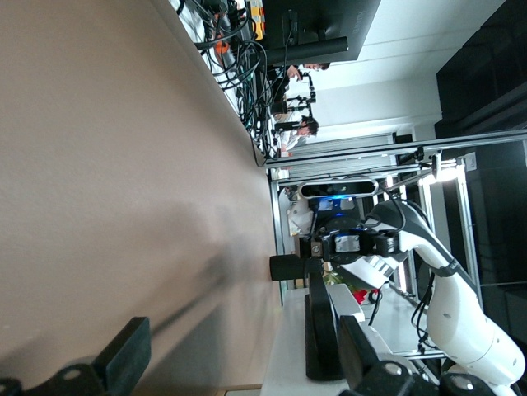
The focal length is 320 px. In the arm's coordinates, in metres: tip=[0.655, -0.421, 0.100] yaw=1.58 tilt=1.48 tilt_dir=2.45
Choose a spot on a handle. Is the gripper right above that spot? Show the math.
Handle: at (319, 330)
Spot straight below the gripper: (59, 337)
Gap right in the image: about 0.127 m
Gap up in the image: about 0.044 m
Image right, in the arm's axes = (cos(yaw), sin(yaw)) = (cos(1.58), sin(1.58)) = (-0.009, 1.000)
Image up, in the arm's axes = (-sin(yaw), cos(yaw)) = (-1.000, -0.009)
Move = gap right * image right + gap up * image up = 0.127 * (-0.009, 1.000) + 0.044 * (-1.000, -0.009) = (-0.045, 0.127) m
Goal = tip + move = (0.655, -0.421) + (-0.045, 0.127) = (0.610, -0.294) m
Distance to move = sqrt((-0.045)^2 + 0.127^2) = 0.135 m
Lined up (within 0.02 m)? 0.135 >= 0.02, so no
